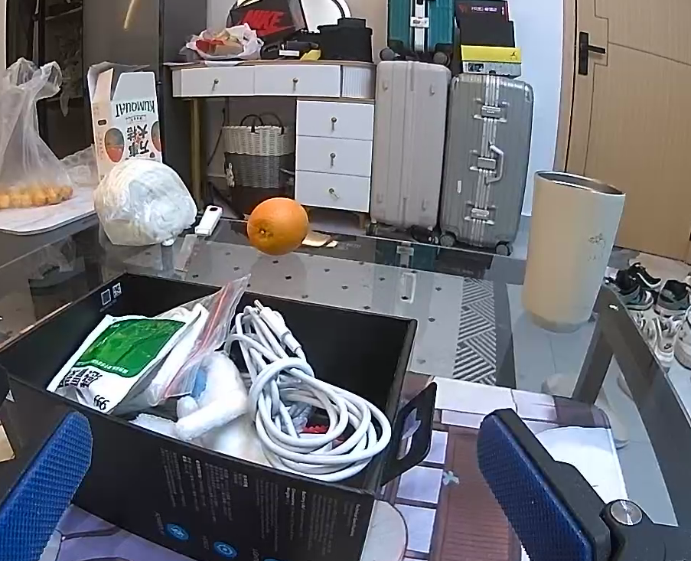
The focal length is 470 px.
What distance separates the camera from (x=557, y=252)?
0.366 m

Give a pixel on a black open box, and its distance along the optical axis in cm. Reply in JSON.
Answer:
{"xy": [262, 510], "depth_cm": 14.2}

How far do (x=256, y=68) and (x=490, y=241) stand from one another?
1.253m

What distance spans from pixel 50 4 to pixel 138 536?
3.024 meters

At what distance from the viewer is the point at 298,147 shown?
2012 millimetres

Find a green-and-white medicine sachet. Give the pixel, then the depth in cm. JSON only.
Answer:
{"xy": [129, 357], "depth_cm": 18.8}

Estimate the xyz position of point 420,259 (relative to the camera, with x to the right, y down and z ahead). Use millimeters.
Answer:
(87, -25, 542)

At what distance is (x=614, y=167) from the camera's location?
208.0 cm

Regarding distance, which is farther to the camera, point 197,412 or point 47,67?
point 47,67

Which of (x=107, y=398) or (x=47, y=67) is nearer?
(x=107, y=398)

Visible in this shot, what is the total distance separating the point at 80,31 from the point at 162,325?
2.713 m

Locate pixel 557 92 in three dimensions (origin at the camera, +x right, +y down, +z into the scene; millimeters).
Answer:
(1071, -914, 2023)

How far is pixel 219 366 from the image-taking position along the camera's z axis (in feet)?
0.647

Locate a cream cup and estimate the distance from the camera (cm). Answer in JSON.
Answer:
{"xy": [572, 249], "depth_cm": 35.5}

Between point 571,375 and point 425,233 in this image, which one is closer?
point 571,375

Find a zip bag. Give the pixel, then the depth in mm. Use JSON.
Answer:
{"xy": [210, 325], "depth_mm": 202}

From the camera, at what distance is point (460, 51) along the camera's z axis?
175.7cm

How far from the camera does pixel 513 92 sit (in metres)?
1.655

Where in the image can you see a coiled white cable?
(308,409)

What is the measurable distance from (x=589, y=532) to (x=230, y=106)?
2538mm

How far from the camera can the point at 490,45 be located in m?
1.720

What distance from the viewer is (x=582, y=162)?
212.2 cm
